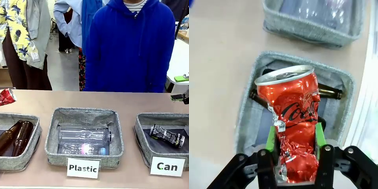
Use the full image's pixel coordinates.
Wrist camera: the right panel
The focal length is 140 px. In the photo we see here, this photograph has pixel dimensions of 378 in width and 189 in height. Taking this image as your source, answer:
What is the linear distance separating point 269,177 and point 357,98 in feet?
1.157

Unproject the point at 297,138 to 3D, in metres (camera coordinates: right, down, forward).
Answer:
(0.013, 0.041, 0.128)

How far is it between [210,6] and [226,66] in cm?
22.5

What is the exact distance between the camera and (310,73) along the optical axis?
0.129m

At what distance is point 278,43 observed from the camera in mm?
360

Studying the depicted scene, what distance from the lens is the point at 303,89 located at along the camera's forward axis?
0.402ft

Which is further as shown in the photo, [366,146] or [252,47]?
[366,146]

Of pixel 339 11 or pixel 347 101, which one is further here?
pixel 339 11

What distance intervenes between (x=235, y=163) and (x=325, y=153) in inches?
2.74

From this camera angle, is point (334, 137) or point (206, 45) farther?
point (206, 45)

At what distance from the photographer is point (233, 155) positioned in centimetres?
38.8

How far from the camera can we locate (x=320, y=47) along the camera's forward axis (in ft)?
1.161

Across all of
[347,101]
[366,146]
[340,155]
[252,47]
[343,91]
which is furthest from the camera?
[366,146]

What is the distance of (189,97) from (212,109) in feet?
0.319

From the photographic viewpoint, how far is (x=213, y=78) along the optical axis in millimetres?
375

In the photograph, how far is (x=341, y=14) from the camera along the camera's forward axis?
33.4cm

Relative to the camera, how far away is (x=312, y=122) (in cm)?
12.9

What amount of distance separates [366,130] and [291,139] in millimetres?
497

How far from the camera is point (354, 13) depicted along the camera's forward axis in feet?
0.988

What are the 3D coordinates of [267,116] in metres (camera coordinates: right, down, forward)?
(-0.041, 0.058, 0.367)

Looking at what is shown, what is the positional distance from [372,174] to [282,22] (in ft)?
0.939

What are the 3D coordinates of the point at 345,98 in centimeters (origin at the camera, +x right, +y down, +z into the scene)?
(14.3, 0.8, 30.9)

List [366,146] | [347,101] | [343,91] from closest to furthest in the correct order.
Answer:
[347,101], [343,91], [366,146]
